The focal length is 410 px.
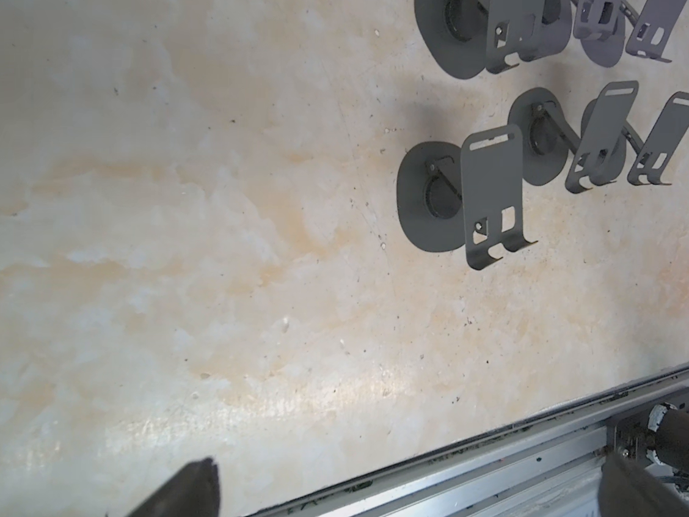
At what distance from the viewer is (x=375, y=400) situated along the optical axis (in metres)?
0.308

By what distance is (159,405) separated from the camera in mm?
249

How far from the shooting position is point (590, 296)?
40.8cm

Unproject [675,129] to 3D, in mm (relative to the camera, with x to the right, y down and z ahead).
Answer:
(312, -113, 342)

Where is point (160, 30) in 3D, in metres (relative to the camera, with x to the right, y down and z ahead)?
(-0.098, -0.116, 0.234)

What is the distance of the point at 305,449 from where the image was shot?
0.288 meters

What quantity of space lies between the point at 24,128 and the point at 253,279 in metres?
0.129

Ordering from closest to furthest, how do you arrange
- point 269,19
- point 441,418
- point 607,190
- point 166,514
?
1. point 166,514
2. point 269,19
3. point 441,418
4. point 607,190

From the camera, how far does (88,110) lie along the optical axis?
22.5 cm

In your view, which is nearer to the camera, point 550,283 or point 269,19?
point 269,19

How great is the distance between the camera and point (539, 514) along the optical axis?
1.282 ft

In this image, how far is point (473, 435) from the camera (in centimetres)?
35.2

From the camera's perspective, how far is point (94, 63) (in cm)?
22.4

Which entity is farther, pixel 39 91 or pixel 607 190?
pixel 607 190

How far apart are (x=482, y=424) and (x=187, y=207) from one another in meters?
0.289

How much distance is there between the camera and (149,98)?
23.4 cm

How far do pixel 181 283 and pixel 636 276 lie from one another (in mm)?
475

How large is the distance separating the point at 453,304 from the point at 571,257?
15.6 cm

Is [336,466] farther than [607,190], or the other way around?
[607,190]

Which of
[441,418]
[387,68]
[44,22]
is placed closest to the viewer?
[44,22]

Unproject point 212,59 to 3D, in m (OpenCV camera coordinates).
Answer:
(-0.074, -0.108, 0.245)

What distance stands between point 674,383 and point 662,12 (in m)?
0.410

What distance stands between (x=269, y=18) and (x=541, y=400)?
1.258 ft
